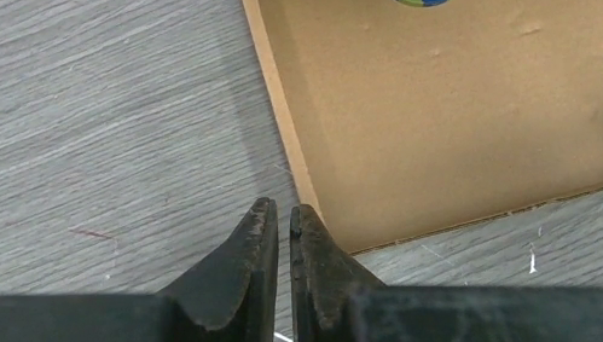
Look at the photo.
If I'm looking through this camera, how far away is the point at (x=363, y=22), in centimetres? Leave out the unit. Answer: 22
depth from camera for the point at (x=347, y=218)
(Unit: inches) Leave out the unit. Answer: 8
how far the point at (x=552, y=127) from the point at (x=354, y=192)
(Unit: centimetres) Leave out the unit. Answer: 8
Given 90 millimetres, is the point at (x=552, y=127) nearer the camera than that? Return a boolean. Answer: False
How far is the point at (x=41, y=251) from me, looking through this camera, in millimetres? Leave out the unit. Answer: 198
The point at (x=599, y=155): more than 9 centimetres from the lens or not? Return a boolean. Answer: True
